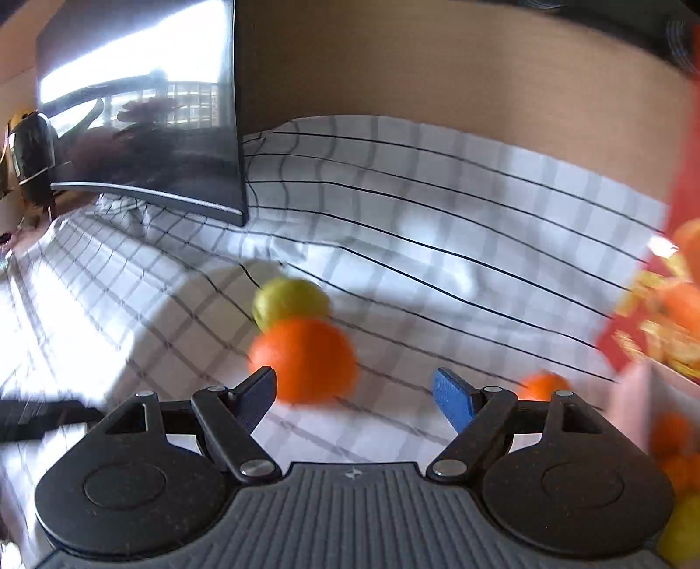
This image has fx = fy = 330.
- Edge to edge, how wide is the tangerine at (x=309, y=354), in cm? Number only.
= 7
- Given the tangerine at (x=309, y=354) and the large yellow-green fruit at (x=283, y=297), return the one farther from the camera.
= large yellow-green fruit
